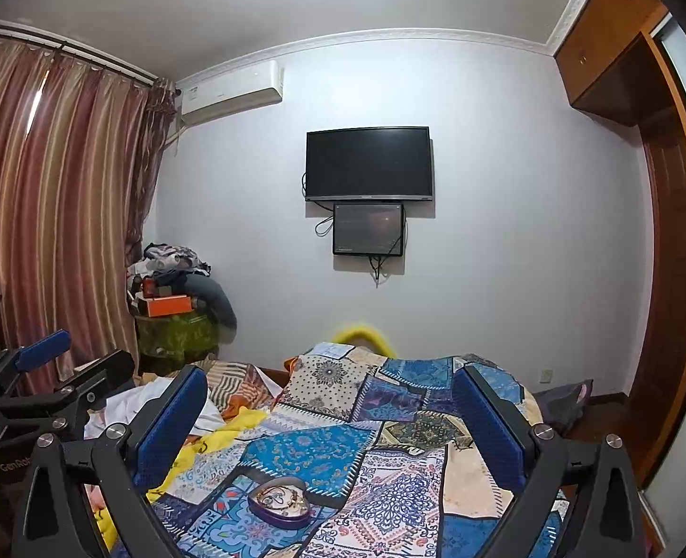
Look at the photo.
So which is further, pixel (211, 497) or pixel (504, 210)? Pixel (504, 210).
What distance separates pixel (325, 263) from the camera? In centimetres, please. 175 centimeters.
Distance of pixel (468, 308) from the lens? In centimetres, please. 158 centimeters.
Compute the depth of pixel (442, 66) in camera coordinates. In centimetres, please. 147 centimeters.
How far apart, point to point, are pixel (471, 144) and pixel (211, 497)? In centimetres, please. 190 centimeters.
Measure the straight-line distance from pixel (442, 66) to pixel (504, 210). In centimetres, please. 103 centimeters.
Camera-to-pixel (471, 144) range? In centimetres, please. 149 centimeters.
